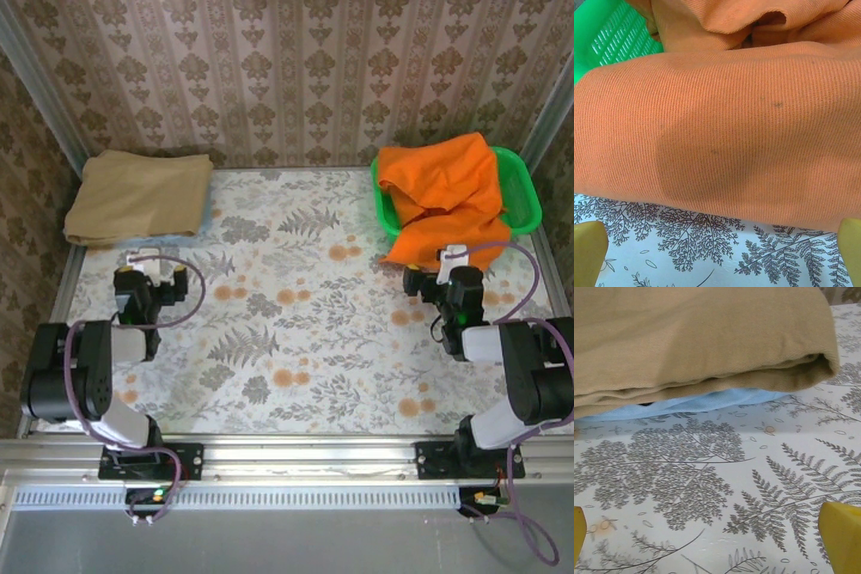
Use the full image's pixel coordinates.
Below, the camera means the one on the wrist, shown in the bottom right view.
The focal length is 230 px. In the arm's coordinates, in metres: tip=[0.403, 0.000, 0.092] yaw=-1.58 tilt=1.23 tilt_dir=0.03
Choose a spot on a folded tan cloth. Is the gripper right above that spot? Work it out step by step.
Folded tan cloth: at (670, 340)
Where the gripper would land: (714, 565)
Error right in the picture ≈ -0.019 m
Error up in the picture ≈ 0.140 m
Picture right, in the arm's axes = (cos(yaw), sin(yaw)) = (cos(-1.58), sin(-1.58)) = (-0.009, -1.000)
Picture up, in the arm's axes = (-sin(yaw), cos(yaw)) = (1.000, -0.009)
Move = error right × picture right + error up × picture up = -0.019 × (-0.009, -1.000) + 0.140 × (1.000, -0.009) = (0.140, 0.018) m
New position = tip + move = (0.403, 0.000) + (0.140, 0.018) = (0.543, 0.018) m
Distance to move = √(0.140² + 0.018²) = 0.141 m
Lined up (within 0.02 m)? 0.141 ≥ 0.02, so no
